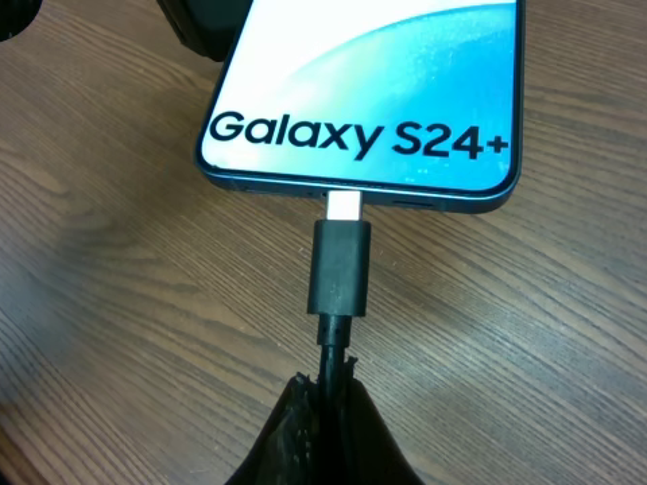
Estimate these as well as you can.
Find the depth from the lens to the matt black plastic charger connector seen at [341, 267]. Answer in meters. 0.090 meters
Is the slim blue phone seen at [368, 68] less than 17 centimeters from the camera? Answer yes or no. yes
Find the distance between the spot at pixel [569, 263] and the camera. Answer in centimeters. 28.4 centimeters
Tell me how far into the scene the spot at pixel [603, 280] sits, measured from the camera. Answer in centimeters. 27.5 centimeters
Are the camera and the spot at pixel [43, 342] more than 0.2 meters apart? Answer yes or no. yes
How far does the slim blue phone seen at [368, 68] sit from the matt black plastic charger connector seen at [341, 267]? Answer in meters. 0.051 meters
